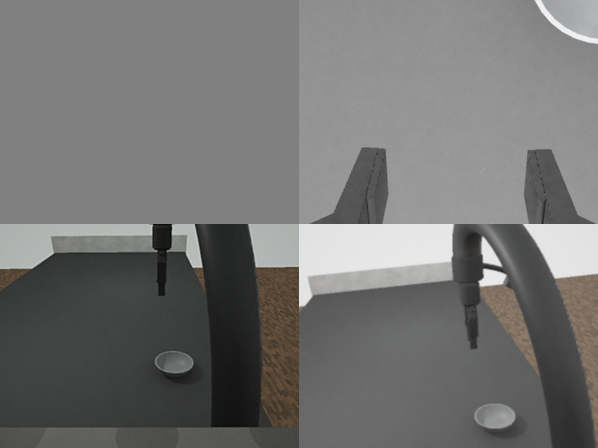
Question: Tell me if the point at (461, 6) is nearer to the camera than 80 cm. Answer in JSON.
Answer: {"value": true}

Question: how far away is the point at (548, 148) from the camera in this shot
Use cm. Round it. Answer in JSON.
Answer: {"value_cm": 38}

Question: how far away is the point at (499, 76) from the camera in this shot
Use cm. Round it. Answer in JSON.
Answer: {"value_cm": 36}

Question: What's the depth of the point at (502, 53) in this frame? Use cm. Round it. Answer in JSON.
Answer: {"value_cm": 35}

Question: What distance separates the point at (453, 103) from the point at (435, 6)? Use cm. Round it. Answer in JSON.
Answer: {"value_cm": 7}

